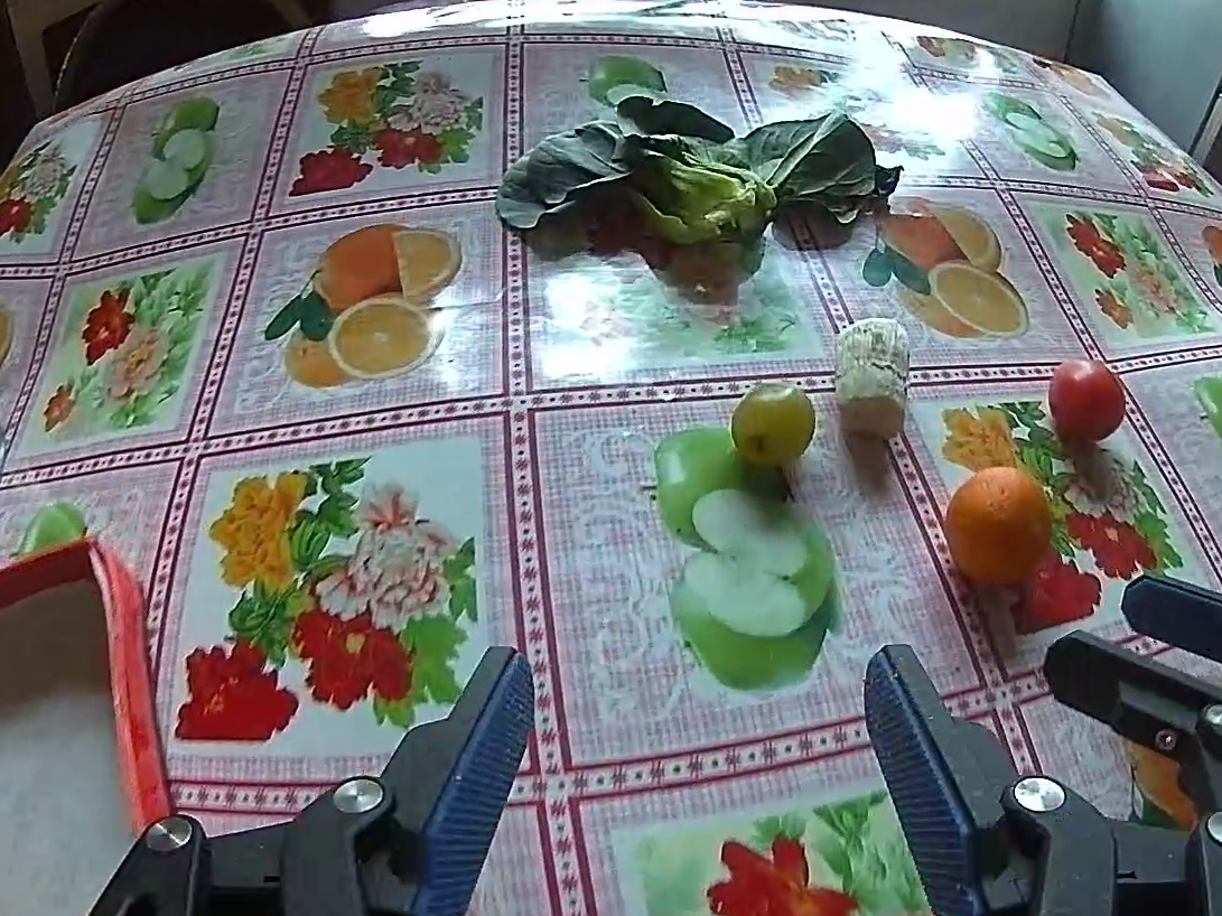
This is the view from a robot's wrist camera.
For someone standing across from the camera and looking straight back at it, is the green fruit at <772, 420> to the left or right of the red tomato at <1082, 390>?
Answer: right
Want the red tomato at <1082, 390> farther from the image centre? Push it from which side, left or right?
Answer: left
